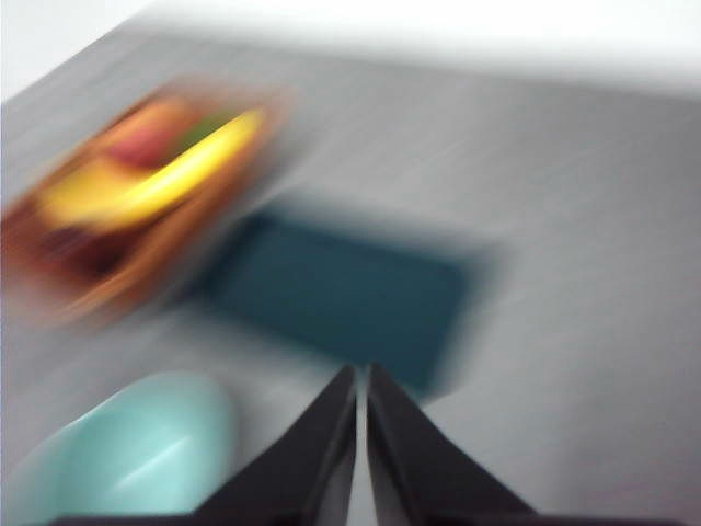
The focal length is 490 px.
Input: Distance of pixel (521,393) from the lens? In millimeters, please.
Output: 382 mm.
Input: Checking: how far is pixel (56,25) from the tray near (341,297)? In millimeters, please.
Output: 737 mm.
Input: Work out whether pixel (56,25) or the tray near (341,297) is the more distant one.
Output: Pixel (56,25).
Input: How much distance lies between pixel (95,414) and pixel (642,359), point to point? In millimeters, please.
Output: 417 mm.
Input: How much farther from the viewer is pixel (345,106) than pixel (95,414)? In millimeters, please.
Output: 302 mm.
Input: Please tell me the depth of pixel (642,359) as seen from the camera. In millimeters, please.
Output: 390 mm.
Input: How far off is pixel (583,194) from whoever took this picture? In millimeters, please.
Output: 515 mm.
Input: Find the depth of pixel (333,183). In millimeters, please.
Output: 567 mm.
